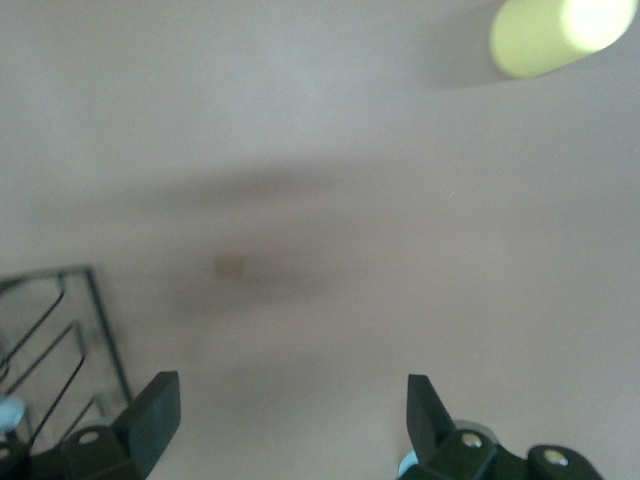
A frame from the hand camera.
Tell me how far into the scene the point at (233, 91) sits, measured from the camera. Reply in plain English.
The depth of the point at (233, 91) is 34.6 centimetres.

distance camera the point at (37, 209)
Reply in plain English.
The point at (37, 209) sits 35.5 centimetres from the camera.

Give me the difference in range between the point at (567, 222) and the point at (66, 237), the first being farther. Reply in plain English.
Relative to the camera, the point at (567, 222) is deeper than the point at (66, 237) by 5.6 centimetres.

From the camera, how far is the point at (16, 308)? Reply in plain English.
From where the picture was taken, the point at (16, 308) is about 37.8 centimetres away.

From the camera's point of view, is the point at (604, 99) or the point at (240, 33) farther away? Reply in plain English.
Ranking the point at (240, 33) and the point at (604, 99) by depth, the farther comes out as the point at (604, 99).

